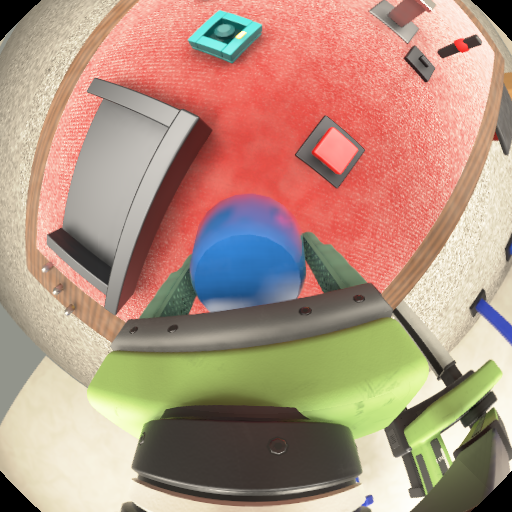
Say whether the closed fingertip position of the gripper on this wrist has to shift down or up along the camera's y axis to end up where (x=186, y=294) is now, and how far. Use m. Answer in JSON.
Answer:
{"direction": "down", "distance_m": 0.029}

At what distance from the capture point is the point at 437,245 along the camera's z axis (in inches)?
13.77

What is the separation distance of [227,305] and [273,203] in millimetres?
81

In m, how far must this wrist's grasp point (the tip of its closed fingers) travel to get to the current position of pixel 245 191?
0.157

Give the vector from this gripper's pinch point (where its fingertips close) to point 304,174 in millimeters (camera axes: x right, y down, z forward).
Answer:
(81, -128, 109)

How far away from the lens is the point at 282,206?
0.502 ft

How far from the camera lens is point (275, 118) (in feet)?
0.849

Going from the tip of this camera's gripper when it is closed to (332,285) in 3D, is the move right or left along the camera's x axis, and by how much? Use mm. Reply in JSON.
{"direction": "right", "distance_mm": 46}

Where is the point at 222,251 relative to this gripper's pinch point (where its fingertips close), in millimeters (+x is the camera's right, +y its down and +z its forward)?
(-14, -1, -76)

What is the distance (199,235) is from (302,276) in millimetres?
71

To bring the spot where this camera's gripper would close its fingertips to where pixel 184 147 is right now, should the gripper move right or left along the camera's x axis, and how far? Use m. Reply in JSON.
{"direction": "left", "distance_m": 0.083}

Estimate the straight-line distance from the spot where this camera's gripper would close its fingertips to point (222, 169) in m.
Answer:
0.177

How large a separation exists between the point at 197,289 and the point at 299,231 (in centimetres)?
8.5

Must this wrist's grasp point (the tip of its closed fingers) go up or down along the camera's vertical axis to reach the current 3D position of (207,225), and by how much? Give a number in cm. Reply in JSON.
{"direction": "up", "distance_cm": 1.9}

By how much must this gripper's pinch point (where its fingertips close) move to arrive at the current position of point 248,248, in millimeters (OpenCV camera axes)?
(0, -3, -77)

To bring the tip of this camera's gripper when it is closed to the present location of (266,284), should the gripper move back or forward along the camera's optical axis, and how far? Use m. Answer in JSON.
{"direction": "back", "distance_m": 0.068}

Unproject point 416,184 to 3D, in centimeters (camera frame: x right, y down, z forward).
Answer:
(31.7, -14.1, 29.1)

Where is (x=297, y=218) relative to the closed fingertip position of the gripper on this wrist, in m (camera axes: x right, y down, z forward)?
(0.073, -0.060, 0.138)

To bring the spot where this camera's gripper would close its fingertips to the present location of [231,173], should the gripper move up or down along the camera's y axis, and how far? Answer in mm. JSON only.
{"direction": "up", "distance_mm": 127}

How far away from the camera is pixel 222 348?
6.0 cm
